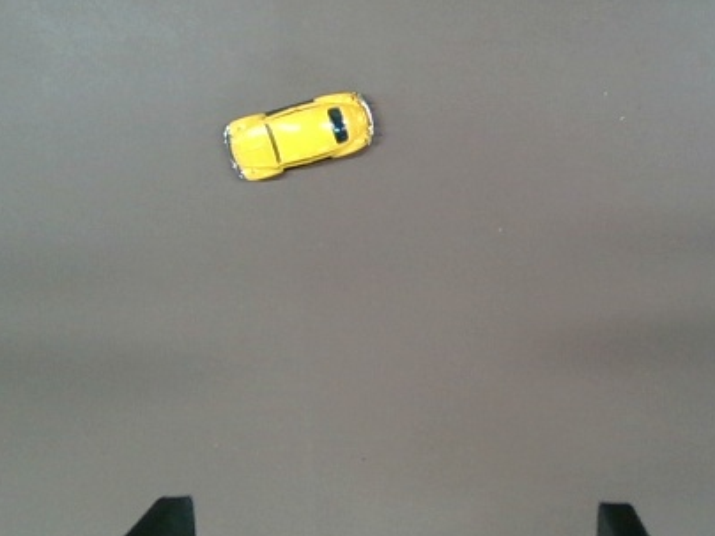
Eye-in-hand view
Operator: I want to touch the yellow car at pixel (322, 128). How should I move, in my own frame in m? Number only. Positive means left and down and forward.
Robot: (0.076, -0.122, 0.351)
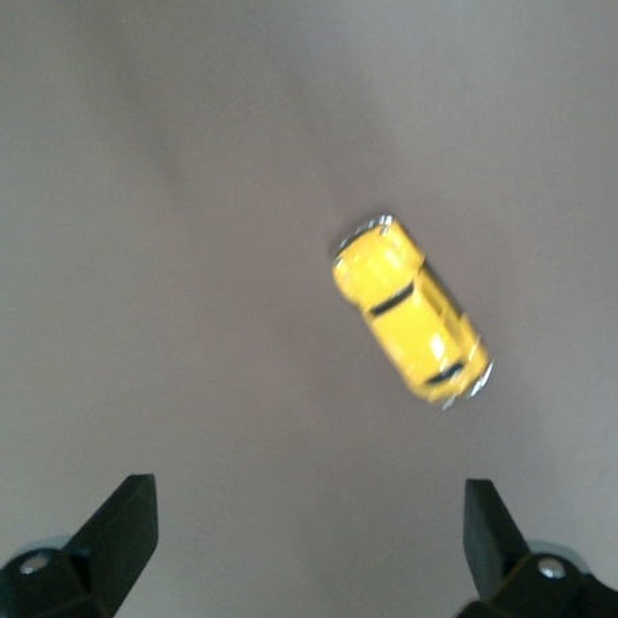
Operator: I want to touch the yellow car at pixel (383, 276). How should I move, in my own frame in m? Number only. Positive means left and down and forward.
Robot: (-0.030, -0.058, 0.119)
